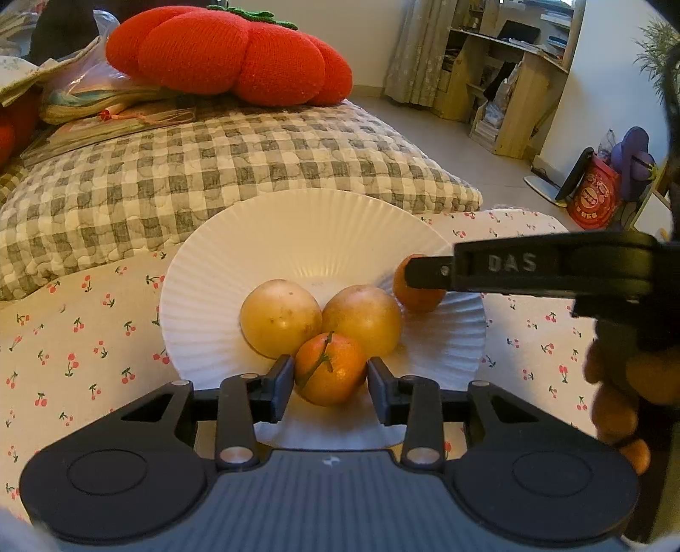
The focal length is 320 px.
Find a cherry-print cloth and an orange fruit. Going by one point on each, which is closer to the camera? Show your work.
Cherry-print cloth: pixel (81, 345), depth ≈ 18.3 cm
Orange fruit: pixel (331, 361), depth ≈ 14.2 cm
Depths: 14.2 < 18.3
Closer to the camera: orange fruit
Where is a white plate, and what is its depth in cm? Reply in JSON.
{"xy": [324, 240], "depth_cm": 25.2}
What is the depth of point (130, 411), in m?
0.070
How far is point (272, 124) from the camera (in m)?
0.309
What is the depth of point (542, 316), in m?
0.267
